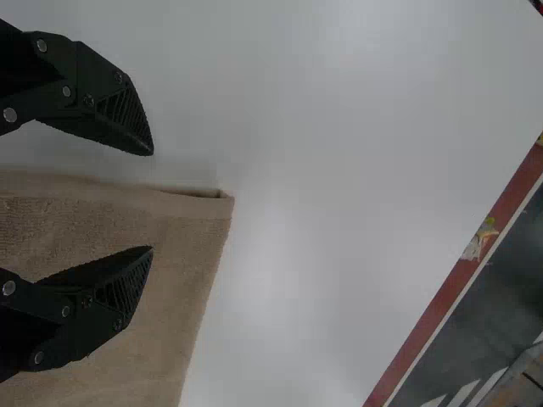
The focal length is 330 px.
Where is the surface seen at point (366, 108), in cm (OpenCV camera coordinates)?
(8.4, -8.2, 29.4)

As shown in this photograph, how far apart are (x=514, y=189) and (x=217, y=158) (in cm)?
274.2

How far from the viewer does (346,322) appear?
18.19 inches

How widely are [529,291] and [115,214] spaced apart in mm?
4839

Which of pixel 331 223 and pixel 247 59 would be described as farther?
pixel 331 223

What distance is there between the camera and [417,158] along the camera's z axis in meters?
0.358

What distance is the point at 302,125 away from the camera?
0.899 ft

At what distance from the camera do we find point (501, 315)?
3768 mm

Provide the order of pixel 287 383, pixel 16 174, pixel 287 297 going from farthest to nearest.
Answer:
pixel 287 383 > pixel 287 297 > pixel 16 174

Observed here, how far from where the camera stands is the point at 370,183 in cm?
34.5

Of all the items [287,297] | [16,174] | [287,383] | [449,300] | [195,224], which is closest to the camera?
[16,174]

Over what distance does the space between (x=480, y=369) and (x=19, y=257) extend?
18.899 ft

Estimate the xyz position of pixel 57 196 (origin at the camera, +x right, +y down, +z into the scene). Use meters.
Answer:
(-0.134, -0.002, 0.207)

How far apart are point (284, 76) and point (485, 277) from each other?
3378 mm

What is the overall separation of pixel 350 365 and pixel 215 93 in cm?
48.3

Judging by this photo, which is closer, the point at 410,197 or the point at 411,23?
the point at 411,23

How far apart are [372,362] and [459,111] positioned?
0.428 m

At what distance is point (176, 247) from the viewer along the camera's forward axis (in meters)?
0.261

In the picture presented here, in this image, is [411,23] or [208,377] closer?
[411,23]

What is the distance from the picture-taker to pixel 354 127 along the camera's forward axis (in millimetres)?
299

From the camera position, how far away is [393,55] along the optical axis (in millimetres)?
280

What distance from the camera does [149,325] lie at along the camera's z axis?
0.293 meters

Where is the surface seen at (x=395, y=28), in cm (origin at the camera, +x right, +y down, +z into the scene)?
(10.1, -13.9, 26.7)
